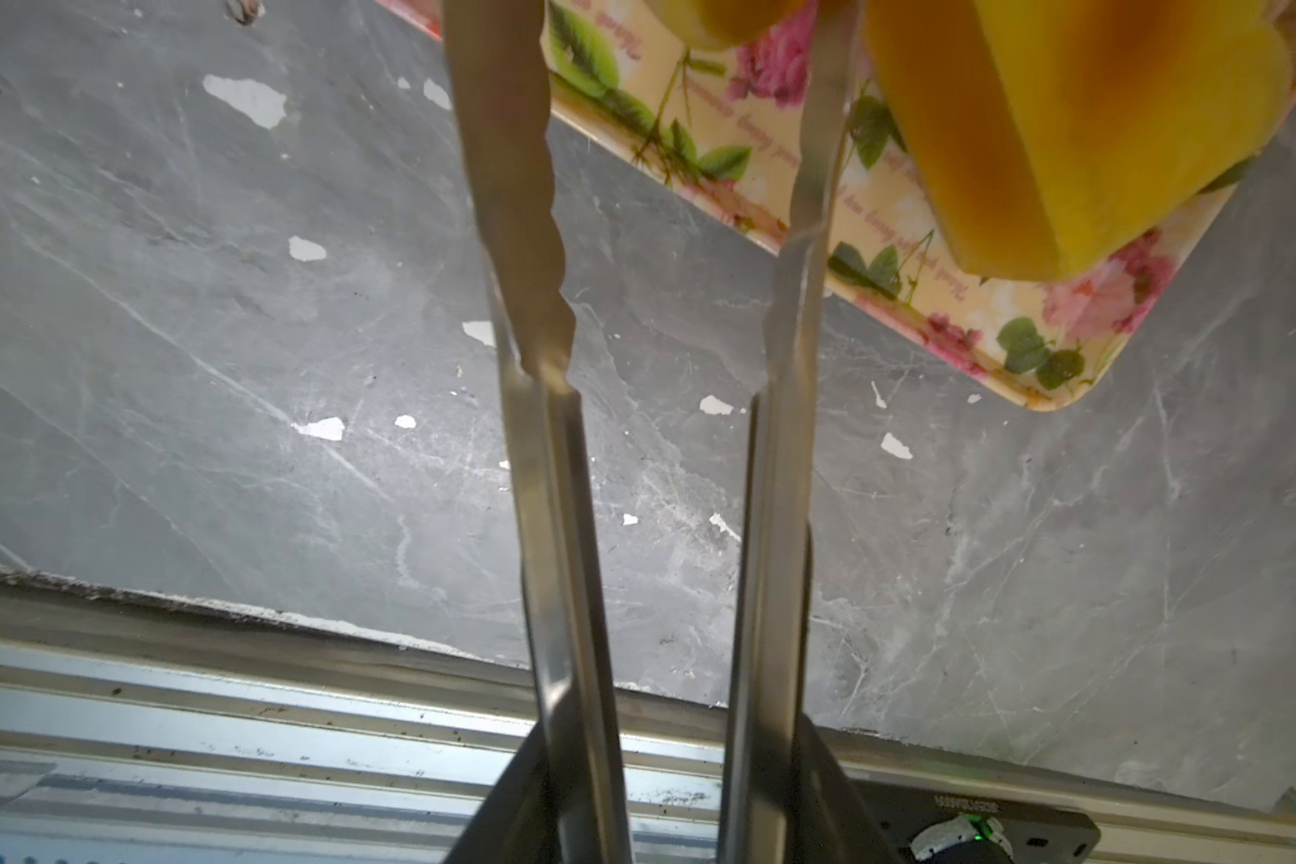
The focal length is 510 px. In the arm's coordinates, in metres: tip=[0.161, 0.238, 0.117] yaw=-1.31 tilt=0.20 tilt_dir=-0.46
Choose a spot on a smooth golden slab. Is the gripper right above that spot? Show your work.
Smooth golden slab: pixel (1055, 134)
Spot straight below the gripper: (629, 497)
Offset right in the picture: about 0.106 m
Offset up in the picture: about 0.108 m
Picture right, in the arm's axes = (cos(yaw), sin(yaw)) = (cos(-1.31), sin(-1.31)) = (0.258, -0.966)
Picture up, in the arm's axes = (-sin(yaw), cos(yaw)) = (0.966, 0.258)
Move = offset right * picture right + offset up * picture up = 0.106 * (0.258, -0.966) + 0.108 * (0.966, 0.258) = (0.132, -0.075) m
Goal = tip + move = (0.161, 0.238) + (0.132, -0.075) = (0.293, 0.163) m
Distance to move = sqrt(0.132^2 + (-0.075)^2) = 0.152 m
Lined up (within 0.02 m)? 0.152 >= 0.02, so no
